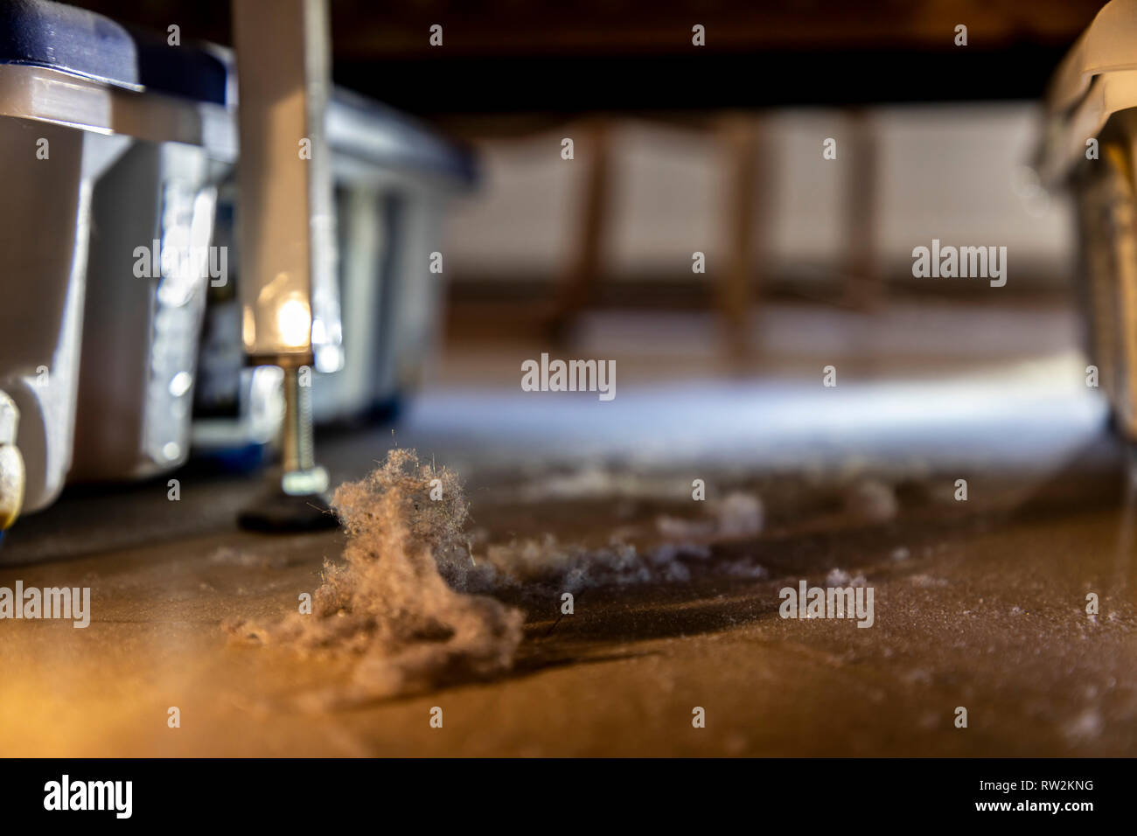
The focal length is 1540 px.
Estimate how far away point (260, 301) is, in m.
0.471
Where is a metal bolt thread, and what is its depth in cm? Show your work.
Location: (296, 423)
Opposite edges: (296, 367), (298, 470)
Size in the image = √((298 - 296)² + (470 - 367)²) = 103 px
Physical size ≈ 3.2 cm
Distance from the camera = focal length · physical size / size in the image = 1540 · 3.2 / 103 = 47.8 cm
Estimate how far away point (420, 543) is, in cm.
43.4
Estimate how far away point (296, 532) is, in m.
0.481
